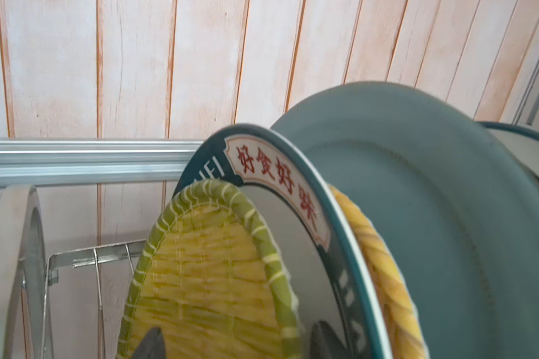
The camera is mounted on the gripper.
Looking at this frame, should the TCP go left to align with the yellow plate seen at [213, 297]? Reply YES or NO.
YES
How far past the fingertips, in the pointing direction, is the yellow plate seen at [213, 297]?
approx. 1.4 inches
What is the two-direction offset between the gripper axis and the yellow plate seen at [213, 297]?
left by 0.4 inches and down by 1.0 inches
